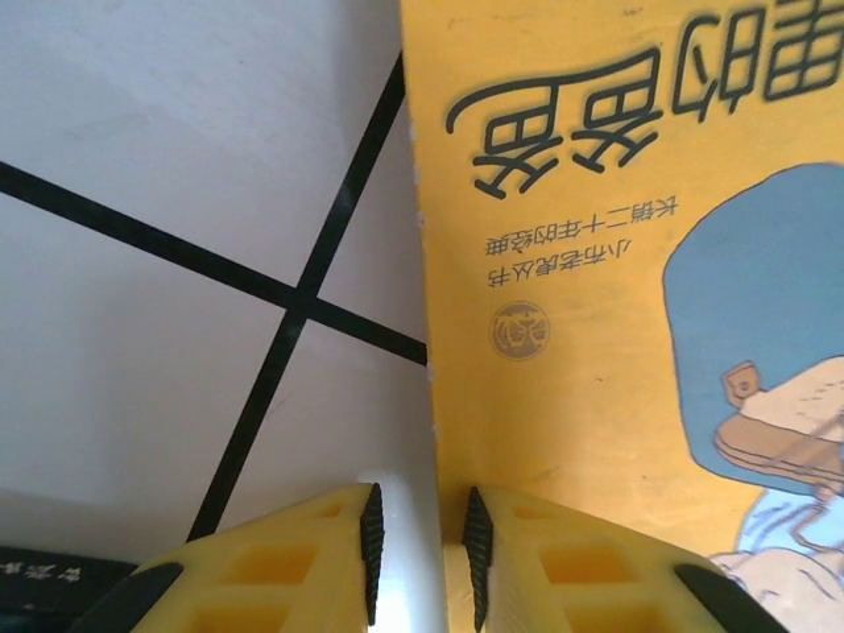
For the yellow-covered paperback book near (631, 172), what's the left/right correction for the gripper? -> About 3.4 cm to the right, I think.
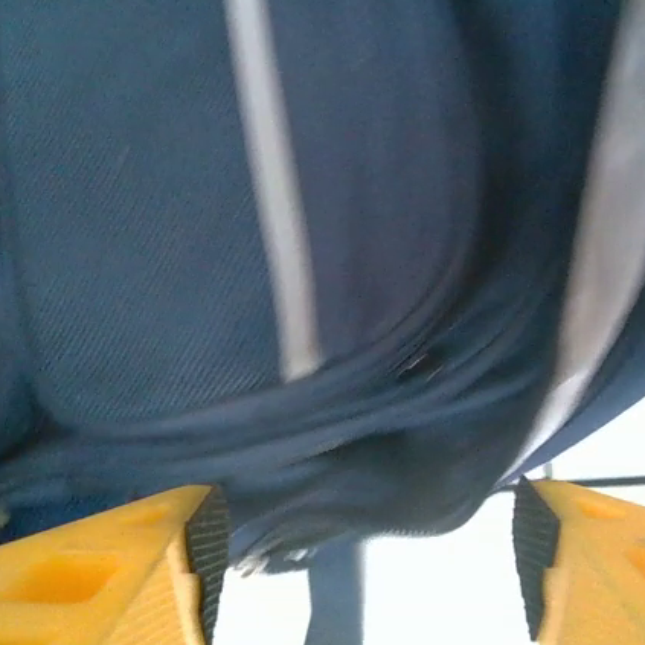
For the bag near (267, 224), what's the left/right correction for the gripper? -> About 2.6 cm to the left, I think.
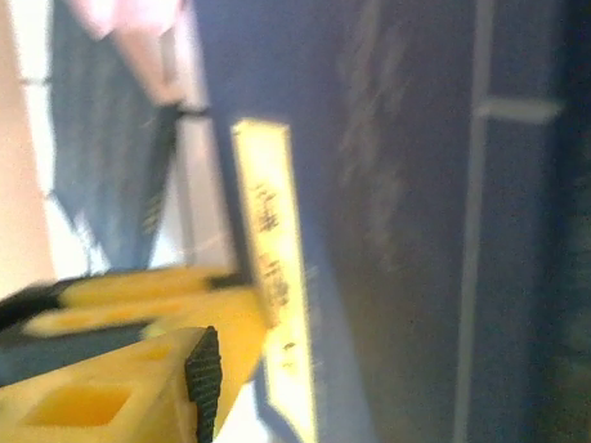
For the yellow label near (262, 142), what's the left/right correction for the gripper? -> About 1.7 cm to the left, I think.
